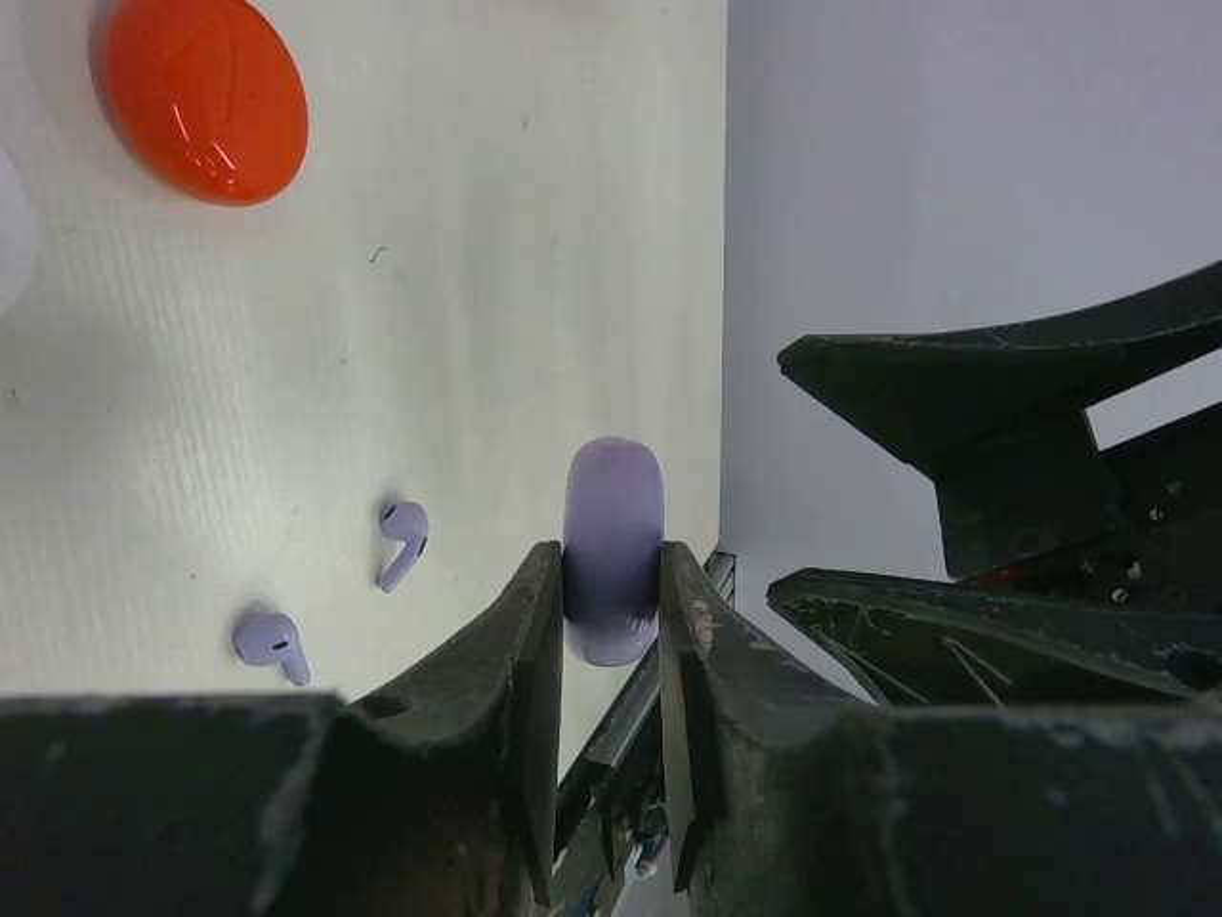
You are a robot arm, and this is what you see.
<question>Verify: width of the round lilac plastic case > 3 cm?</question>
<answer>no</answer>
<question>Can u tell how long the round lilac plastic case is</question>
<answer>4.7 cm</answer>
